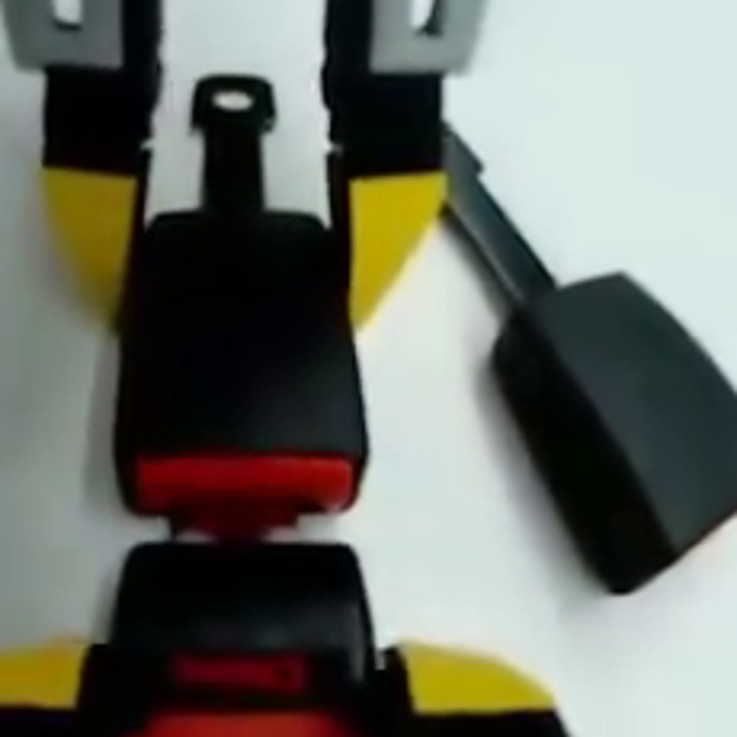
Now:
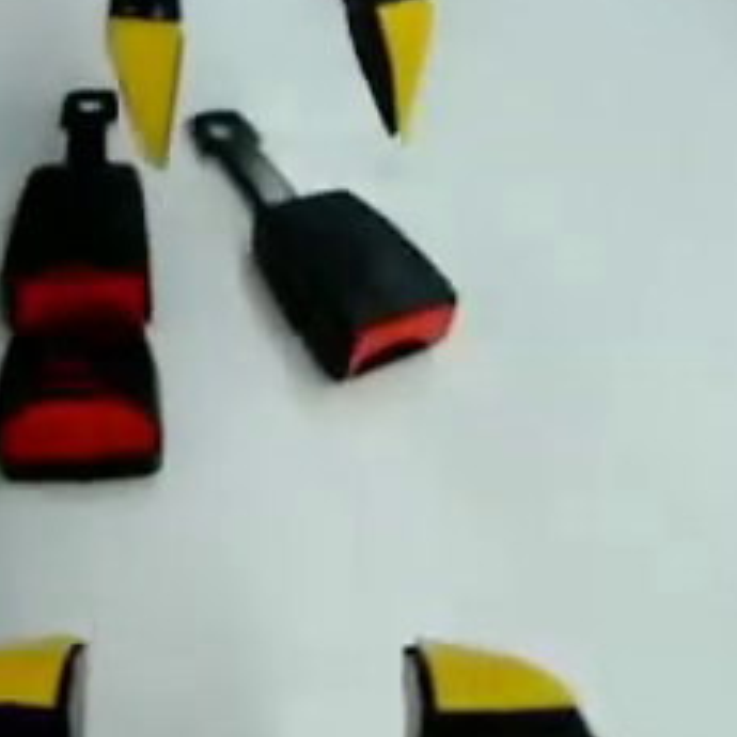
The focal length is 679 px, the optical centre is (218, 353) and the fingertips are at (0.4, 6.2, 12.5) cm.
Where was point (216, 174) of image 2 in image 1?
[441, 240]
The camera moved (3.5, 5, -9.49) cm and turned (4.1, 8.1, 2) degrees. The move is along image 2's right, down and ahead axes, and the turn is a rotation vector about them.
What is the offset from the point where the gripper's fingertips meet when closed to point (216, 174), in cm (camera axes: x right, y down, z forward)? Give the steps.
Same point in image 1: (441, 240)
Lens distortion: small
Corrected for the turn = (441, 240) rotated by (-4.1, -8.1, -2) degrees = (334, 287)
Shift in x = 334 − 216 = 118 px
Pixels from centre = 334 − 218 = 116 px
Depth = (focal length × move right − pixels from centre × move ahead) ÷ shift = (679 × 3.5 − 116 × (-9.49)) ÷ 118 = (2376.5 − (-1100.84)) ÷ 118 = 3477.34 ÷ 118 = 29.5 cm
Right of the camera ≈ -0.1 cm
Down from the camera ≈ -8.0 cm
From the fingertips = (right, down, depth) − fingertips = (-0.1, -8.0, 29.5) − (0.4, 6.2, 12.5) = (-0.5, -14.2, 17.0) cm
Between the fingers? no
